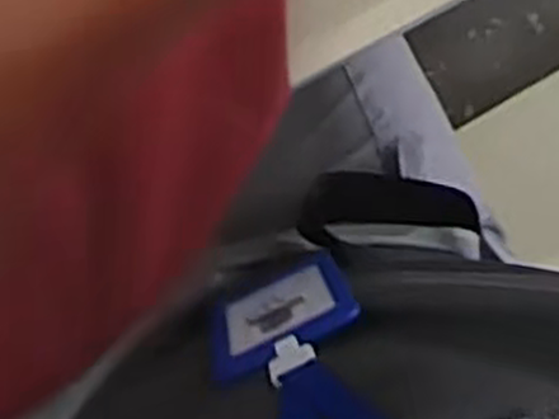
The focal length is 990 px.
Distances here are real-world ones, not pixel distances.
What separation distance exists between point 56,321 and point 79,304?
0.014 meters

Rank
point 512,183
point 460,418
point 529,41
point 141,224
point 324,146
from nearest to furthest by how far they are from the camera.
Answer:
point 460,418, point 141,224, point 324,146, point 512,183, point 529,41

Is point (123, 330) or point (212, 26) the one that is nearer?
point (212, 26)

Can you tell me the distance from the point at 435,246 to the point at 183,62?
0.915 ft

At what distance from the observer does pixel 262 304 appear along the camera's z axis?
48.9 centimetres

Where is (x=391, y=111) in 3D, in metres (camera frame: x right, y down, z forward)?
(0.078, -0.068, 0.677)

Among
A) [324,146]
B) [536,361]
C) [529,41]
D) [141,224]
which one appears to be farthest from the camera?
[529,41]

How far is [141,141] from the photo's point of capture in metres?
0.432

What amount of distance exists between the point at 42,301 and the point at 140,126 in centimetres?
10.2

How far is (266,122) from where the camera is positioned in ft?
1.519

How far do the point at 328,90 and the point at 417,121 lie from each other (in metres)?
0.067

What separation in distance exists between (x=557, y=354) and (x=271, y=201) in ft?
1.141

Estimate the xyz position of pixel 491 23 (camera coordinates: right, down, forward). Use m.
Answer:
(0.280, -0.247, 1.297)

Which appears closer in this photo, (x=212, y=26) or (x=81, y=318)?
(x=212, y=26)

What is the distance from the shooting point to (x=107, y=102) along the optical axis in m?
0.194

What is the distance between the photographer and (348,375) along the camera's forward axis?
0.370 m

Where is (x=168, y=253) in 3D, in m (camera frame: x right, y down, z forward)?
(-0.055, 0.022, 0.494)

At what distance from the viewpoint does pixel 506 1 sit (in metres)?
1.290

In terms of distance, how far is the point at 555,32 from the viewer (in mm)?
1320

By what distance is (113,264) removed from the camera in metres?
0.475

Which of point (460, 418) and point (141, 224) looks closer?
point (460, 418)

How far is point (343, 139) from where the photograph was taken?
0.669 m
